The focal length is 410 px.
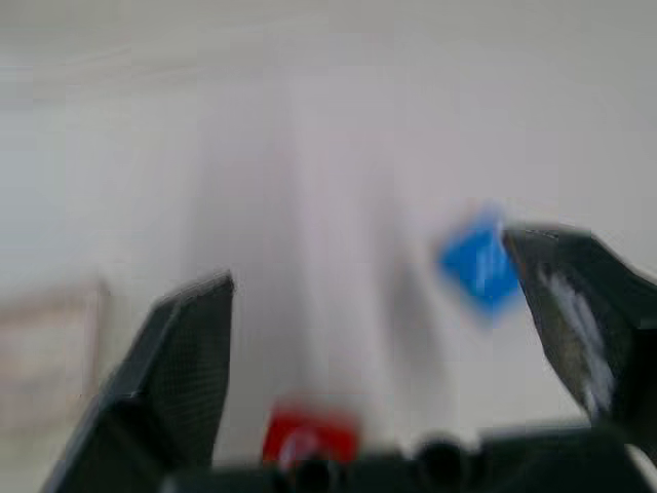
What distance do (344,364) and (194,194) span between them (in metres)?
0.094

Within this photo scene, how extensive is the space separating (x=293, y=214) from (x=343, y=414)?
0.261ft

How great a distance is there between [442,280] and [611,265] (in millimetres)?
84

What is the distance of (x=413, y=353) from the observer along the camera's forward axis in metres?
0.141

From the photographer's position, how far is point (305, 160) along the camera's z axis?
0.180 metres

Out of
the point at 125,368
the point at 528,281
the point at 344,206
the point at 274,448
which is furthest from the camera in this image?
the point at 344,206

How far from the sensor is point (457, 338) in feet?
0.462

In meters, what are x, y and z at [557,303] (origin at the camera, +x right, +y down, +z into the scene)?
(0.044, 0.011, 0.075)

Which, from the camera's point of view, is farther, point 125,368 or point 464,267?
point 464,267

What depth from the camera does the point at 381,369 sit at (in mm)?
139

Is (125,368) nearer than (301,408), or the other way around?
(125,368)

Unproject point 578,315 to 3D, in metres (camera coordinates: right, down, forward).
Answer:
(0.044, 0.012, 0.069)

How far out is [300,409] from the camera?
13.0cm

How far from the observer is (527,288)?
89mm

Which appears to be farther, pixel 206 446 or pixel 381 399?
pixel 381 399

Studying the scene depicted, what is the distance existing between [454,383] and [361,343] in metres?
0.033

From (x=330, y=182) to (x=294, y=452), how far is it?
0.344 feet

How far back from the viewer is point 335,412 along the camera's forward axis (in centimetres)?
13.1

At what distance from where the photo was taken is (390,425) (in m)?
0.130

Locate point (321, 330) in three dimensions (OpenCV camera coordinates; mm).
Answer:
(-1, 30, 146)

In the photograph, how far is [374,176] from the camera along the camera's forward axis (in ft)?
0.573

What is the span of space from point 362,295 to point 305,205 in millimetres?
45

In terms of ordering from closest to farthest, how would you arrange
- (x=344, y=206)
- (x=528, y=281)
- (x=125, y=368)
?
(x=125, y=368)
(x=528, y=281)
(x=344, y=206)
